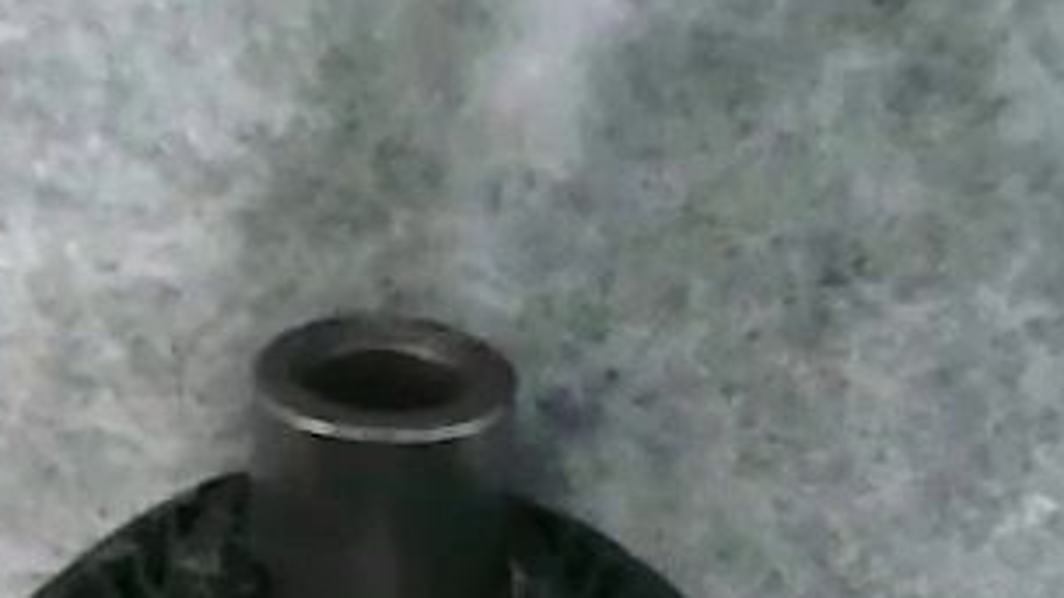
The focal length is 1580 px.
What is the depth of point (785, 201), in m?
0.117
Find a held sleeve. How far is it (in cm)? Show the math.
Position in the image: (376, 592)
Endpoints: (260, 578), (512, 578)
Apparent size = 512 - 260 = 252 px
Actual size: about 1.8 cm
Depth = focal length * actual size / apparent size = 1580 * 1.8 / 252 = 11.3 cm
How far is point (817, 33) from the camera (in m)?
0.112
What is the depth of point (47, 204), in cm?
11.8
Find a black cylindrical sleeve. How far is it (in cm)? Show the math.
Position in the image: (372, 417)
Endpoints: (268, 578), (506, 586)
Apparent size = sqrt((506 - 268)^2 + (586 - 578)^2) = 238 px
Actual size: about 1.7 cm
Depth = focal length * actual size / apparent size = 1580 * 1.7 / 238 = 11.3 cm
